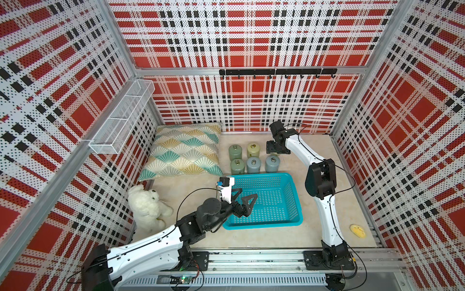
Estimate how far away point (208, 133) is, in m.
1.06
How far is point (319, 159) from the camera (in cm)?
63.0
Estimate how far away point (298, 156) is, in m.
0.70
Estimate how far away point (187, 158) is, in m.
0.92
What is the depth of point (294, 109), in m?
1.16
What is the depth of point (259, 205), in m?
0.92
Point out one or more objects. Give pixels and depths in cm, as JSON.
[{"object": "geometric fan pattern pillow", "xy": [189, 149], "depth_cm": 93.6}, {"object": "teal plastic basket", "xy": [276, 204], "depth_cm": 91.2}]
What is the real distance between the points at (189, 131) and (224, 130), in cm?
31.5
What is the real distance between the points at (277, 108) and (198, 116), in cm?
52.6
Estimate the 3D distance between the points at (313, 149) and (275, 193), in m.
0.38
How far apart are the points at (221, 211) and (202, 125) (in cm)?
63.6
